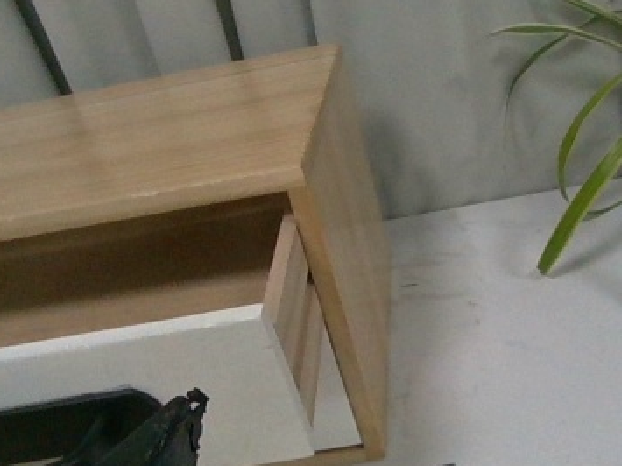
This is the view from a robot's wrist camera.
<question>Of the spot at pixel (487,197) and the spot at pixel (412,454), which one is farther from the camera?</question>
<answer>The spot at pixel (487,197)</answer>
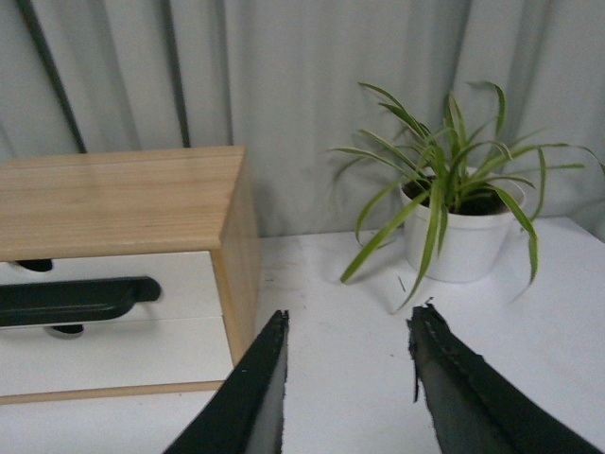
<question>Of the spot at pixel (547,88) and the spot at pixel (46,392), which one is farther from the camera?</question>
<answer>The spot at pixel (547,88)</answer>
